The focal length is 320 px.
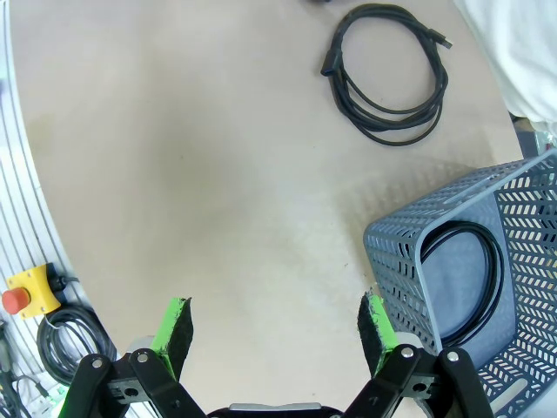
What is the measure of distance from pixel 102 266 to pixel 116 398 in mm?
256

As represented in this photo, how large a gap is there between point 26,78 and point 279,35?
0.318 meters

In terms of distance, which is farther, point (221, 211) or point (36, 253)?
point (36, 253)

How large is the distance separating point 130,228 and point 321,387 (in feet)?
0.927

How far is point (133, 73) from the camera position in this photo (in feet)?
0.957

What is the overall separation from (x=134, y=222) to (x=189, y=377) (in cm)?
18.5

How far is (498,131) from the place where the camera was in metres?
0.349

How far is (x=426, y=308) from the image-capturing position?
0.711 ft

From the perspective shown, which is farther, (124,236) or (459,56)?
(459,56)

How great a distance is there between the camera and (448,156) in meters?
0.340

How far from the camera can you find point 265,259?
320 millimetres

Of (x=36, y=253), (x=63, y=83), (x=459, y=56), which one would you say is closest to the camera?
(x=63, y=83)

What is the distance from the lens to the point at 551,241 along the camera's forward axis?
272mm

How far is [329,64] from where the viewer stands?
0.947 ft

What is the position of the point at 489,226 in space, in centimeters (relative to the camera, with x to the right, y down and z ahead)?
(27.7, 1.5, 35.0)

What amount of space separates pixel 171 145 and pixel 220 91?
7.6 centimetres

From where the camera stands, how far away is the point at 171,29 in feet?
0.962

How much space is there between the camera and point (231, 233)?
31.4cm

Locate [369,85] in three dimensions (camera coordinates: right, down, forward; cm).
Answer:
(10.2, -14.5, 32.4)

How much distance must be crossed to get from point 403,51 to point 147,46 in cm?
29.8

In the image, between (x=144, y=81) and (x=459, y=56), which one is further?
(x=459, y=56)

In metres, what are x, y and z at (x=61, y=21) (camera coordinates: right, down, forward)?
(-0.275, -0.245, 0.272)

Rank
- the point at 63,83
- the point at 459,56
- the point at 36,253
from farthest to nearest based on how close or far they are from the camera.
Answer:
the point at 36,253 > the point at 459,56 > the point at 63,83
